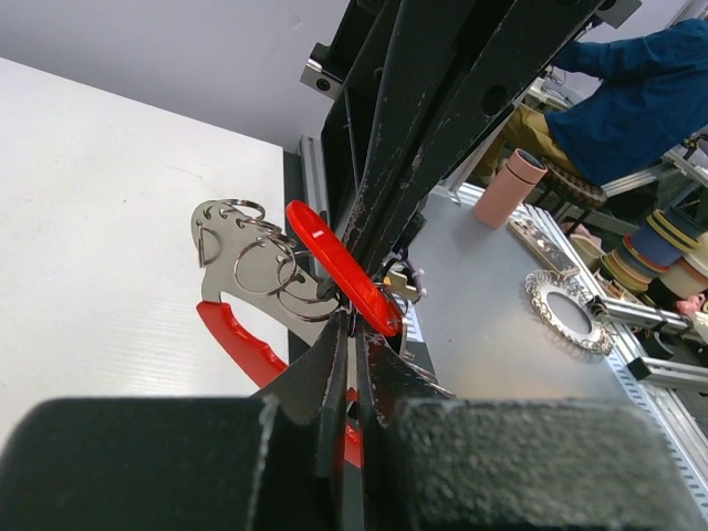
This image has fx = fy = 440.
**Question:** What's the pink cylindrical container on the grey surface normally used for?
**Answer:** Holding drinks

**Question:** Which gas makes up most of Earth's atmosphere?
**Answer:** Nitrogen

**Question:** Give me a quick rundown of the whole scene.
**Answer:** A dark gripper is up close at a work area, with red-edged pieces and a bunch of metal rings around its jaws. There's a plain white surface on the left and a grey one on the right holding a pink container and an ornate ring-shaped piece. Someone in blue is in the background near some cluttered equipment.

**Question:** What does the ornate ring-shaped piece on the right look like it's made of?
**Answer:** It looks like silver-coloured metal.

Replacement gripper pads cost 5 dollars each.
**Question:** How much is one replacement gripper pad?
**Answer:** 5 dollars

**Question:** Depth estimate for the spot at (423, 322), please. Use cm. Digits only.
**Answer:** 53.0

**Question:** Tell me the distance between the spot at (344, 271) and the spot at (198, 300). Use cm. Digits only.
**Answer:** 32.0

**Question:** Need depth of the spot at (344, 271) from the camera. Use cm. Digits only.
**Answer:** 13.5

